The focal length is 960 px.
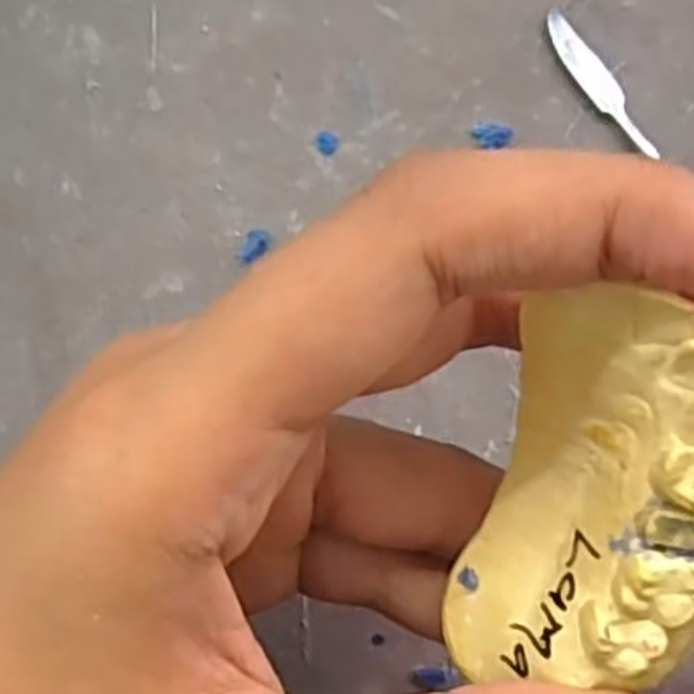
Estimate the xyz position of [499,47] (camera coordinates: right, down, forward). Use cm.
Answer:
(3.2, -6.4, 21.6)

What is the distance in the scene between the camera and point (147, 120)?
0.678ft

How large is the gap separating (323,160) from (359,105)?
1.4cm

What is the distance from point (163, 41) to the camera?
0.691 feet

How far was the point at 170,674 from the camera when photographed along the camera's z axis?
0.364ft

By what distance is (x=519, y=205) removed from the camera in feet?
0.335

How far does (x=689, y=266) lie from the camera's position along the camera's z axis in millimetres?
105

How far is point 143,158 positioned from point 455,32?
2.85 inches

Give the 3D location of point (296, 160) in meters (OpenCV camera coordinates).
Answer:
(-0.011, -0.039, 0.207)

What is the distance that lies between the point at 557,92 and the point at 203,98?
7.6 cm

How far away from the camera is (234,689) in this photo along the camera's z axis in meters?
0.117

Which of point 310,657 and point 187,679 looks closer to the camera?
point 187,679

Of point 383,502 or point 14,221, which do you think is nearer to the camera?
point 383,502

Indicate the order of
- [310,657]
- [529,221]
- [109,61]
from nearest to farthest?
[529,221] < [310,657] < [109,61]

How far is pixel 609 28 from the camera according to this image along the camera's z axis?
219 millimetres

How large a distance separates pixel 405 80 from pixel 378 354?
4.82 inches

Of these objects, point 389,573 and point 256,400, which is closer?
point 256,400

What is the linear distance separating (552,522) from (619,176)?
0.053 metres

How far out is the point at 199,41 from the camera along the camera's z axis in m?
0.211

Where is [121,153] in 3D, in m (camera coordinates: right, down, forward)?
(-0.048, -0.041, 0.204)

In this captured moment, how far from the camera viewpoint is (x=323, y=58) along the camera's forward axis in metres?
0.212

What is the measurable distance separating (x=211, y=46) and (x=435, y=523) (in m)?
0.121

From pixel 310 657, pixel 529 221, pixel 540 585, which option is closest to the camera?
pixel 529 221
